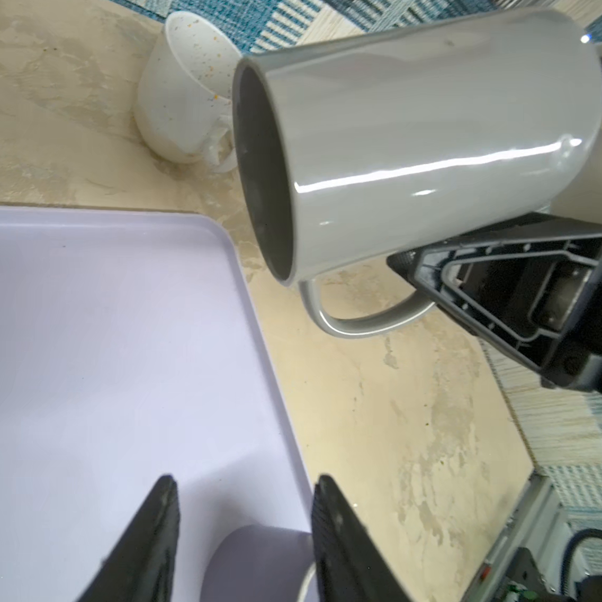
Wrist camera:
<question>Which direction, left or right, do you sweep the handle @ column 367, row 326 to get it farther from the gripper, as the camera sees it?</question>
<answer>right</answer>
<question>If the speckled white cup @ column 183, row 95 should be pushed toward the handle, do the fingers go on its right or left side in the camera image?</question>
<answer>left</answer>
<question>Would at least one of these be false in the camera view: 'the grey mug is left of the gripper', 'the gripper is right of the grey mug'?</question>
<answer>yes</answer>
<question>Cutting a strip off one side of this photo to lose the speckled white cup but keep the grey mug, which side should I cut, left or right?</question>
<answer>left</answer>
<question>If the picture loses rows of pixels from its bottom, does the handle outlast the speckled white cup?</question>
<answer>no</answer>
